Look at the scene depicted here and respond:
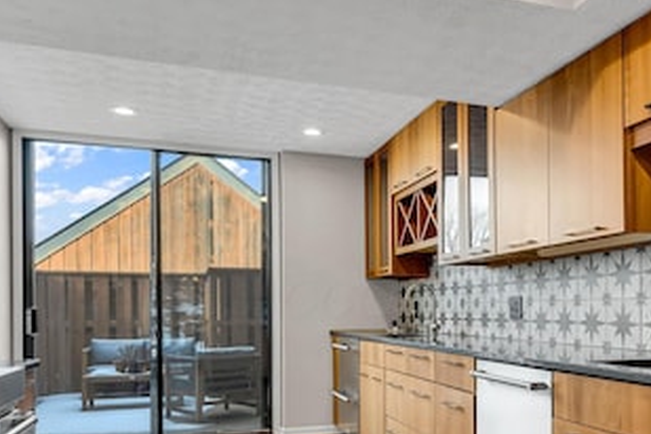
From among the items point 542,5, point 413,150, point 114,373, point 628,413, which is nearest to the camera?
point 628,413

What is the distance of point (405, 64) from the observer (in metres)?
2.69

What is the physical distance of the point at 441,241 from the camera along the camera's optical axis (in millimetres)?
3830

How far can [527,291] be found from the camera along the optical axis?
11.0ft

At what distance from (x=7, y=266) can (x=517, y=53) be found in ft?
13.2

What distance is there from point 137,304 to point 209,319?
1.87 feet

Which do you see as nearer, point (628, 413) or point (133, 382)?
point (628, 413)

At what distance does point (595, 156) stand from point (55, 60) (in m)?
2.87

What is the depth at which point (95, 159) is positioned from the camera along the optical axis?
17.7 ft

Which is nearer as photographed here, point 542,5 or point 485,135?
point 542,5

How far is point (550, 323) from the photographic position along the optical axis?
3071 mm

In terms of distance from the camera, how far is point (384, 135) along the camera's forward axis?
16.0 feet

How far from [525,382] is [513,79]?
1385 millimetres

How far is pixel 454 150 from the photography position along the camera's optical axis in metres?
3.76

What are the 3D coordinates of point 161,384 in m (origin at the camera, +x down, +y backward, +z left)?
(1.40, -5.20, 1.32)

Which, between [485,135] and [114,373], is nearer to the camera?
[485,135]

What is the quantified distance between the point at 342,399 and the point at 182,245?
1.86m

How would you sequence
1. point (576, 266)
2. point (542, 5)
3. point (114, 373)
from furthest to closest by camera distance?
point (114, 373), point (576, 266), point (542, 5)

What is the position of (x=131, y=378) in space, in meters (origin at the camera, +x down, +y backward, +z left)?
(1.34, -5.22, 1.56)

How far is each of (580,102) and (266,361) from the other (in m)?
3.74

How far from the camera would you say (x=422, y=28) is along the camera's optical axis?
2.37m

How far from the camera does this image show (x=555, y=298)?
3.05 metres

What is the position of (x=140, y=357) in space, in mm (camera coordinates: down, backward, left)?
(1173, -5246, 1492)
